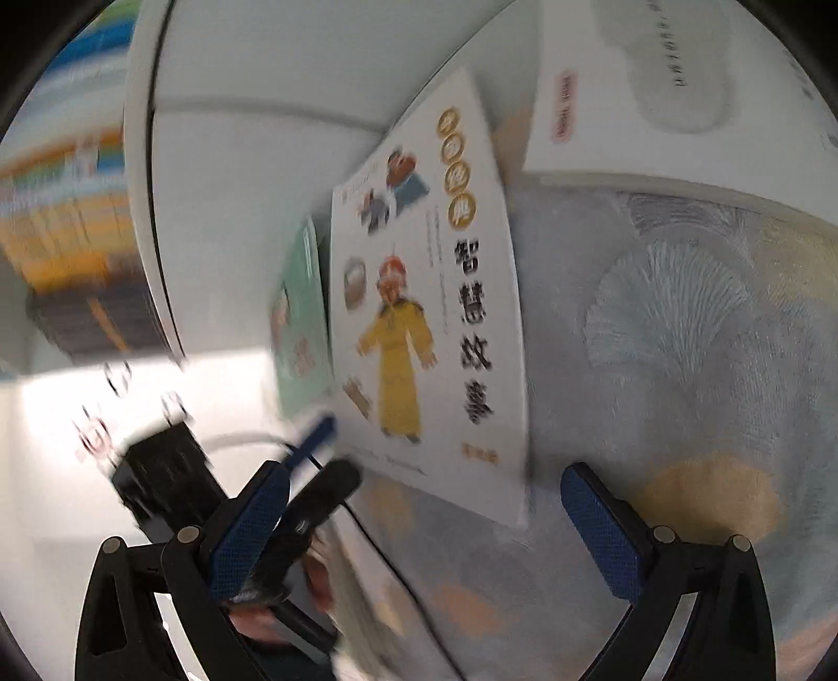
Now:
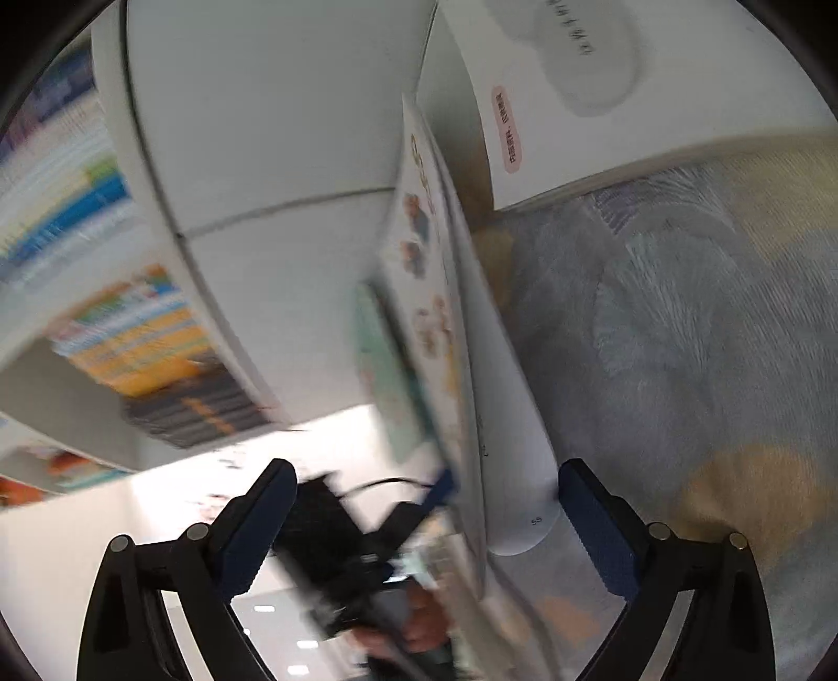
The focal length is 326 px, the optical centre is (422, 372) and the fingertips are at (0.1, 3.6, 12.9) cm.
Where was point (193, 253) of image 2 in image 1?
[155, 133]
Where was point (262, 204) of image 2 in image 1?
[252, 96]
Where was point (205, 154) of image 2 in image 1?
[227, 29]
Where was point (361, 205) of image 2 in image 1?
[344, 137]
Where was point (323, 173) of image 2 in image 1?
[326, 91]
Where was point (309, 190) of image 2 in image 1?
[303, 102]
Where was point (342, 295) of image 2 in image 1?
[283, 226]
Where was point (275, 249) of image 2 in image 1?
[239, 154]
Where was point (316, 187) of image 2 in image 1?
[312, 102]
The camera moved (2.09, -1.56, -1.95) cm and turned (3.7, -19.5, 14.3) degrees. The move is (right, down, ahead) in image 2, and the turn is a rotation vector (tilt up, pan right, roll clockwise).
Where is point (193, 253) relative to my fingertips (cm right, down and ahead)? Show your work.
In image 1: (155, 133)
Lens distortion: too large to triangulate
Depth ~ 20.3 cm
Right of the camera ~ -18.6 cm
Down from the camera ~ -9.7 cm
Offset = (right, down, depth) - fingertips = (-18.6, -9.7, 20.3) - (0.1, 3.6, 12.9) = (-18.7, -13.3, 7.4) cm
Between the fingers? no
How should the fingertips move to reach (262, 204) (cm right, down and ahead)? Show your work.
In image 1: (252, 96)
Lens distortion: too large to triangulate
Depth ~ 20.0 cm
Right of the camera ~ -12.0 cm
Down from the camera ~ -12.6 cm
Offset = (right, down, depth) - fingertips = (-12.0, -12.6, 20.0) - (0.1, 3.6, 12.9) = (-12.1, -16.2, 7.1) cm
Between the fingers? no
